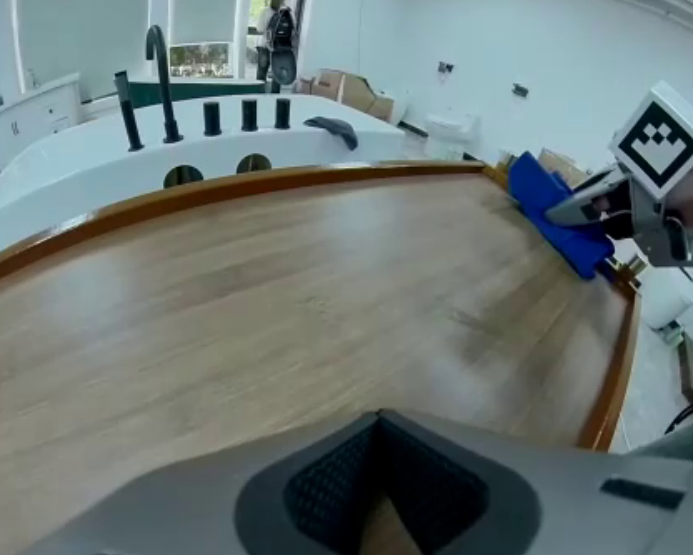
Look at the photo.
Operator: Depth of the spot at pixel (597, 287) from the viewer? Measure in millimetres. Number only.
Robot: 210
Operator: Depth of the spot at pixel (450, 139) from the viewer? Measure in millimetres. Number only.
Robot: 2562
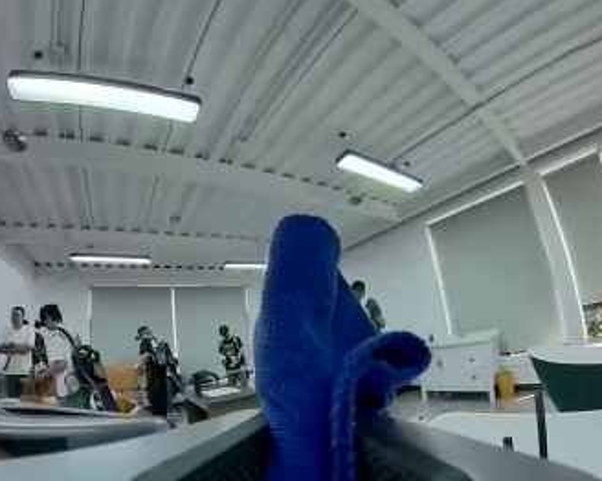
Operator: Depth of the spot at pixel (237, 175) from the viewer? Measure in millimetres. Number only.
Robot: 2810
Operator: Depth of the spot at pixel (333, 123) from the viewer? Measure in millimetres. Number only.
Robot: 2477
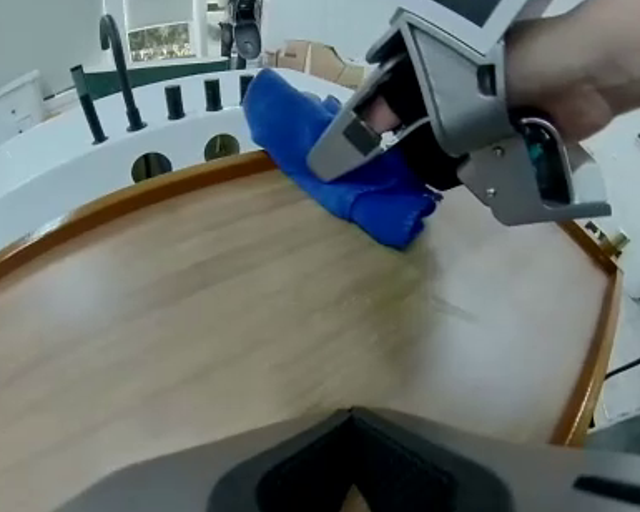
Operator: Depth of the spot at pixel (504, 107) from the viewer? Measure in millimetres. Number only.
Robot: 71
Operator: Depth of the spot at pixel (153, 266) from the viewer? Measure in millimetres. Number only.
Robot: 139
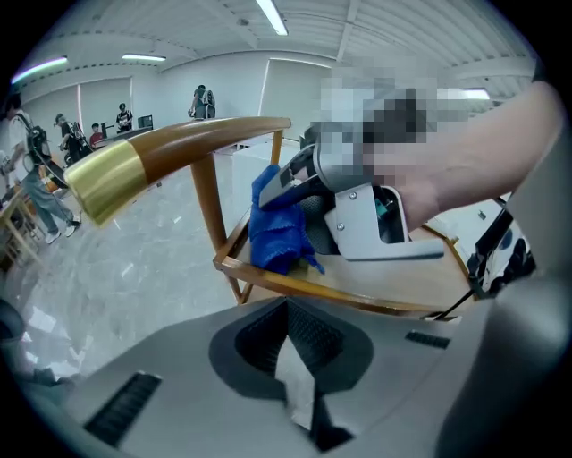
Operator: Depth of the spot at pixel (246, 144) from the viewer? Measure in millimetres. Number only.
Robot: 3022
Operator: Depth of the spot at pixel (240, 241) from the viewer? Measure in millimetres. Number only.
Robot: 174
